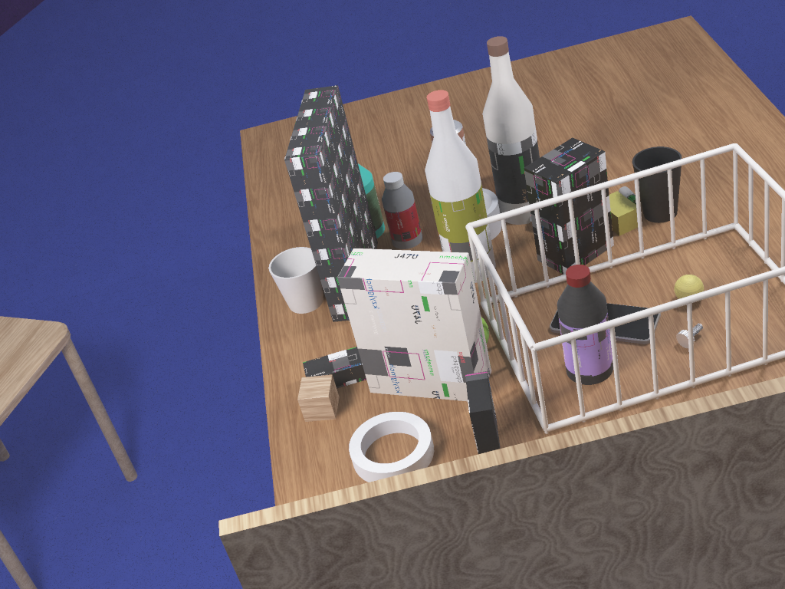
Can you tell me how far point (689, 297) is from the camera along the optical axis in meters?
1.357

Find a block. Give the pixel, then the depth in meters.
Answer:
(622,214), 1.705 meters

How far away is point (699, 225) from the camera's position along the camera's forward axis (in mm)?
1703

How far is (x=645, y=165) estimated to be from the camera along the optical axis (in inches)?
67.90

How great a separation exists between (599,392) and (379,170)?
0.702 metres

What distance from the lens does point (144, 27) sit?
479.1 cm

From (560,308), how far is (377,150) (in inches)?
28.66

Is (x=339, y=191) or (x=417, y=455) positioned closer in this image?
(x=417, y=455)

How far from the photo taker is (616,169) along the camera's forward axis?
186.4cm

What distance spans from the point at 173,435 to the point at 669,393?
5.228ft

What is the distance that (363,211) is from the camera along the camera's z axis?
1.750m

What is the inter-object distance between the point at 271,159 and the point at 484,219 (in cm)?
66.6

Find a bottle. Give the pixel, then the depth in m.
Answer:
[509, 133], 1.693 m

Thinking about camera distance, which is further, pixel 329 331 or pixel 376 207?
pixel 376 207

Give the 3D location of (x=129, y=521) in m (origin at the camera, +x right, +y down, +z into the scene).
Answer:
(-0.594, 0.511, 2.553)

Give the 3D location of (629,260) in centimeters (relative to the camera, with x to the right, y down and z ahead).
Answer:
(34.9, -5.0, 166.4)

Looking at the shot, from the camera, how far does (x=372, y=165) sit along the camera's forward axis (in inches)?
79.79

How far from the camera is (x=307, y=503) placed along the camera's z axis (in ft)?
3.607
